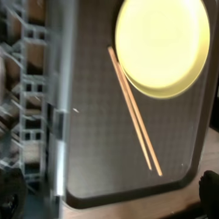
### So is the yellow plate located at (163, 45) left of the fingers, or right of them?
right

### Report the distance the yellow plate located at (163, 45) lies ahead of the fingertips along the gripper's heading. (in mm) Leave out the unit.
278

